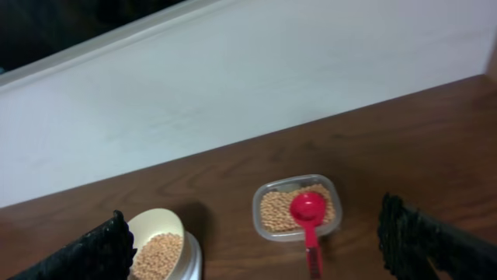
- Which way is the scoop at (307, 205), left or right of the gripper jaws? Answer in a sentence.
- I'm going with right.
- How far do I shift left or right to line up with the bowl at (287, 185)? Roughly is fine. Tell me briefly.
- Estimate: 0.08 meters right.
- What's the remaining forward stroke to the bowl at (287, 185)? Roughly is fine. Tell me briefly.
- Around 0.36 meters forward.
- Robot, how far forward along the gripper's pointing direction is the scoop at (307, 205) from your fingertips? Roughly is fine. Tell me briefly.
- Something like 0.31 meters.
